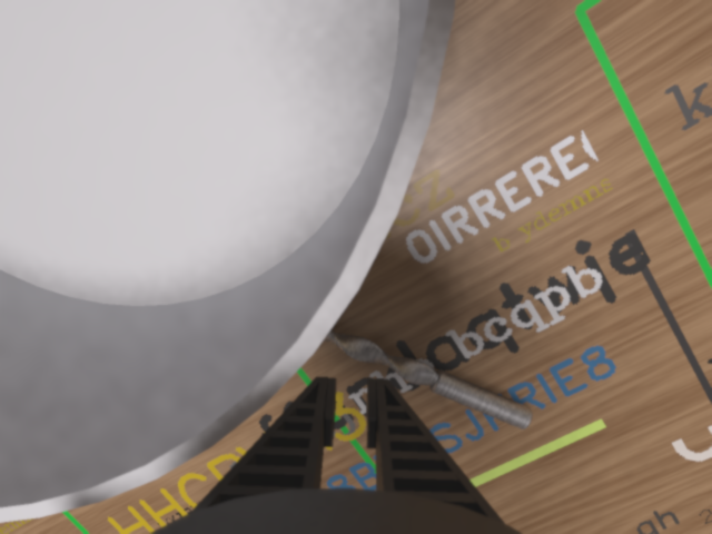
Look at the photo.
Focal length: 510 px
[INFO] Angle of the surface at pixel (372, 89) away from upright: 90 degrees
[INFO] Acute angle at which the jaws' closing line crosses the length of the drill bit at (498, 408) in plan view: 22 degrees
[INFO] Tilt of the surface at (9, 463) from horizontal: 90 degrees
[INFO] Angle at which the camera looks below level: 71 degrees
